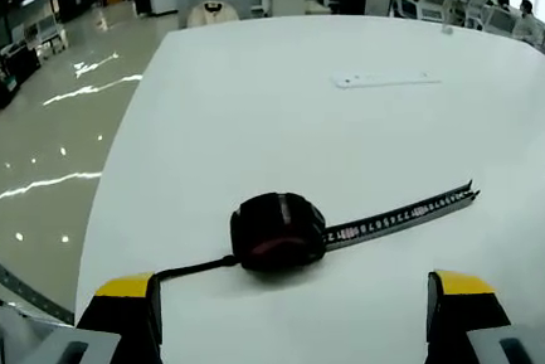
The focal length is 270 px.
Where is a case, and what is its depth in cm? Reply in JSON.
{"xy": [278, 229], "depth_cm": 20.9}
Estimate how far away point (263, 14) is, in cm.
286.4
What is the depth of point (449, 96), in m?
0.554
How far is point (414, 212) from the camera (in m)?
0.305
